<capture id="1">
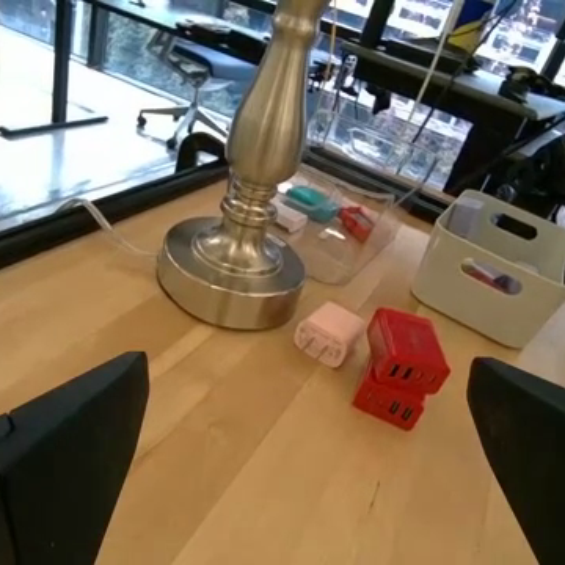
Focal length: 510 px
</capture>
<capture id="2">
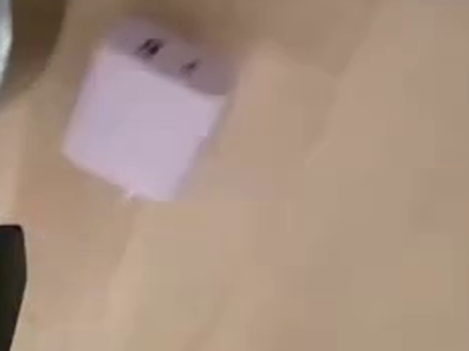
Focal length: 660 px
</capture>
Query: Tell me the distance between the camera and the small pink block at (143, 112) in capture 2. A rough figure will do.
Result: Approximately 20 centimeters.
